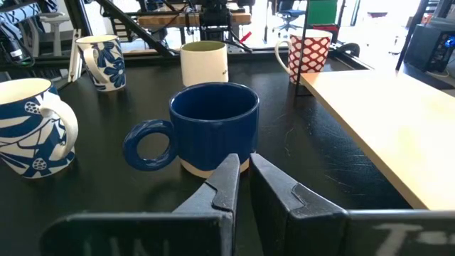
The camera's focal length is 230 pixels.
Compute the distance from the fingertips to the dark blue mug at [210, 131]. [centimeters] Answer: 13.7
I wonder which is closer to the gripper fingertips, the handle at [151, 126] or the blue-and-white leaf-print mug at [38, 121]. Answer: handle
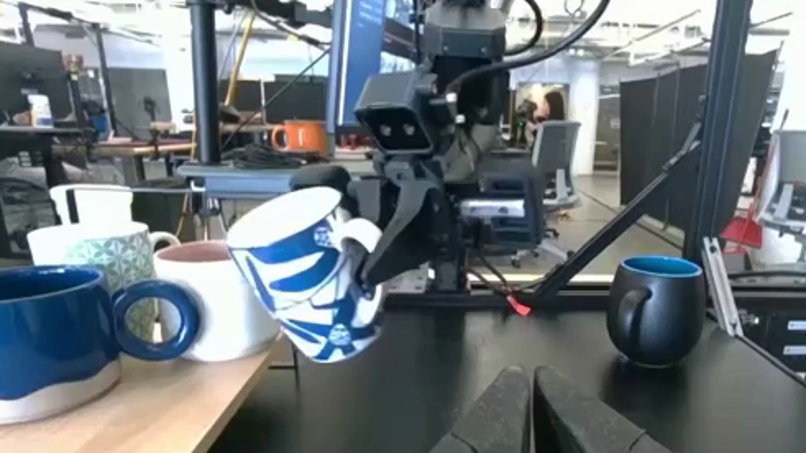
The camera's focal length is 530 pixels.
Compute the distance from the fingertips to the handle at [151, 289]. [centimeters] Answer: 39.9
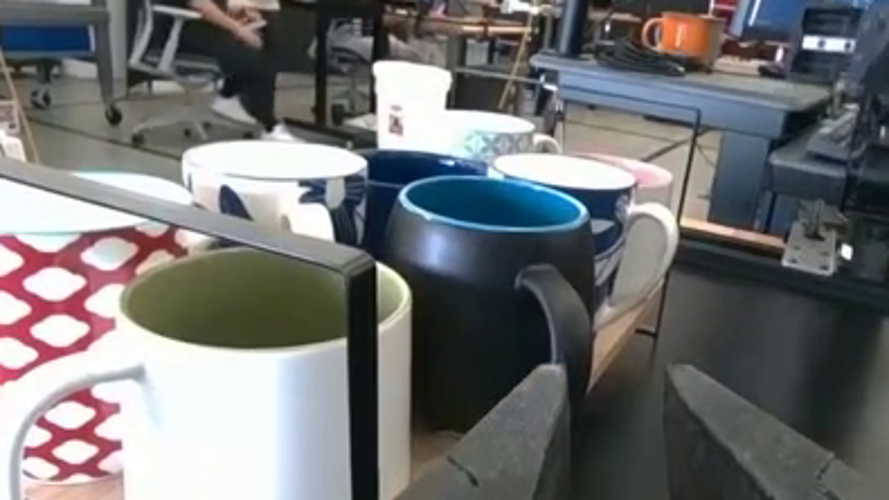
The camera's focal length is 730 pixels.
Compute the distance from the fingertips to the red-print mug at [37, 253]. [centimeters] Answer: 23.0
